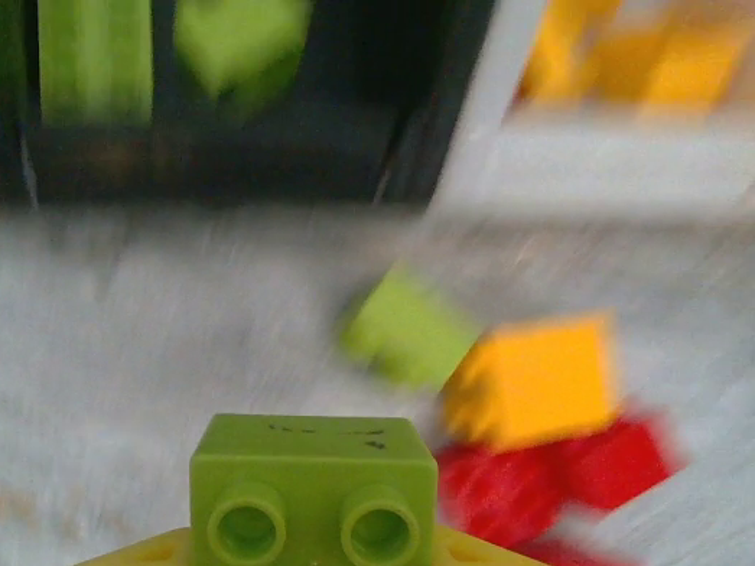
1. Based on the image, is the orange-yellow brick located at (534, 383) less than 0.061 metres across? Yes or no?
yes
2. To end up at the lime green brick located at (313, 506), does the orange-yellow brick located at (534, 383) have to move farther from the camera or closer to it?
closer
3. Compared with the lime green brick located at (313, 506), which side is the orange-yellow brick located at (534, 383) on in the image, left or right?
right
